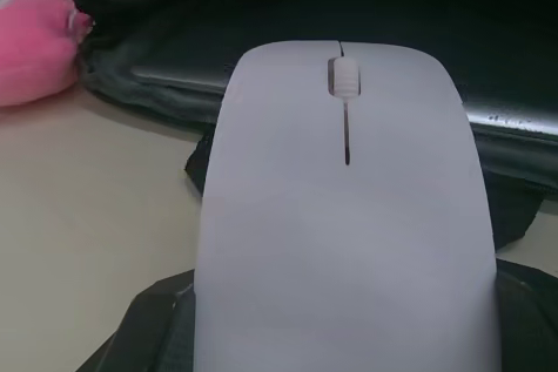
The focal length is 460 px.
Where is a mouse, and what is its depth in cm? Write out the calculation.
Position in the image: (348, 351)
Endpoints: (196, 268), (495, 268)
Apparent span = 495 − 196 = 299 px
Physical span ≈ 5.5 cm
Depth = focal length × physical span ÷ apparent span = 460 × 5.5 ÷ 299 = 8.5 cm
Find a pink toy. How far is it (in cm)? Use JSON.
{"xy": [8, 53], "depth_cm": 25.8}
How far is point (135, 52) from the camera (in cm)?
26.3
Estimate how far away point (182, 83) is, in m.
0.24
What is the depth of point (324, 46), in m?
0.12
